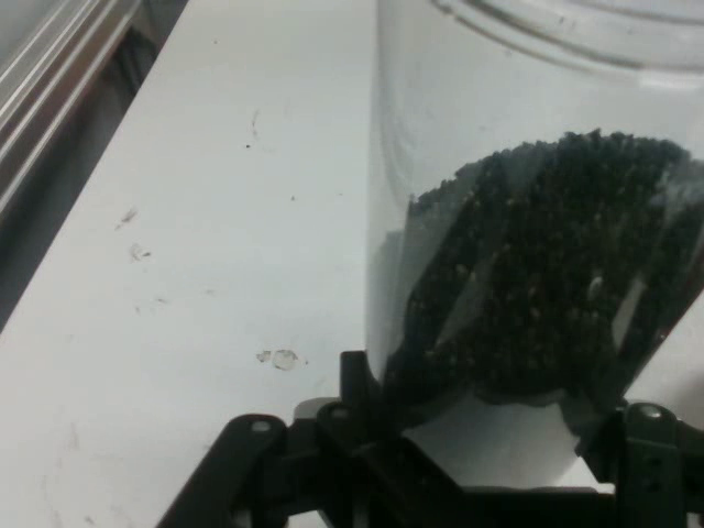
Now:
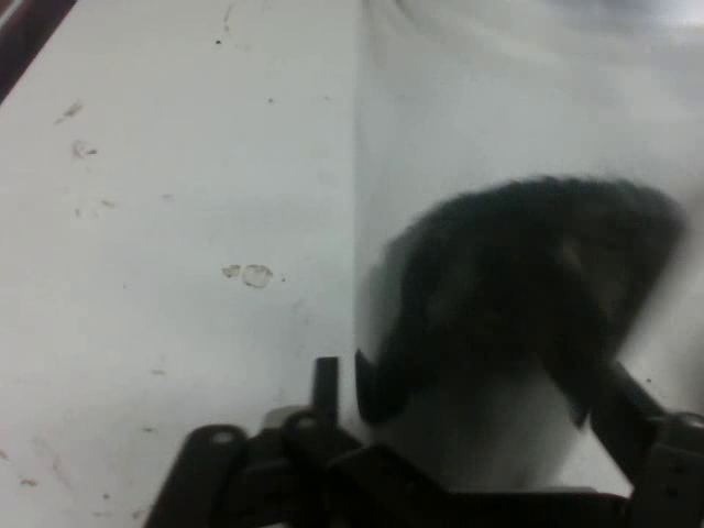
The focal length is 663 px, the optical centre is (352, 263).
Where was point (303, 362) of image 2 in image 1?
hidden
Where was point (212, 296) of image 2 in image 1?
[249, 379]
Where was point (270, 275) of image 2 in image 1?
[295, 359]
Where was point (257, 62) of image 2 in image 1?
[281, 162]
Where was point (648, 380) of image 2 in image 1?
hidden
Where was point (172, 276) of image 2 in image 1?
[215, 362]
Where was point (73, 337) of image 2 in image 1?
[138, 419]
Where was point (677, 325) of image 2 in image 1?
[638, 390]
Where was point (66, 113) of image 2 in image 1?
[123, 220]
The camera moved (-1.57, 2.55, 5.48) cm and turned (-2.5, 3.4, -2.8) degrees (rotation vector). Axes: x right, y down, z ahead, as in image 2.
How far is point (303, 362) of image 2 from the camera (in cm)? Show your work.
Match in image 1: hidden, so can't triangulate
Depth by eye ≈ 24.2 cm
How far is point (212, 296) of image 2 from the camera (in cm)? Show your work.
Match in image 1: (249, 379)
Lens distortion: small
With the camera's turn undone = (249, 379) rotated by (2.5, -3.4, 2.8) degrees = (204, 344)
Parallax in y = 344 - 296 = 48 px
Pixels from centre = 344 - 263 = 81 px
Depth = (focal length × move down - pixels from centre × move ahead) / parallax = (663 × 2.55 - 81 × 5.48) / 48 = (1690.65 - 443.88) / 48 = 1246.77 / 48 = 26.0 cm
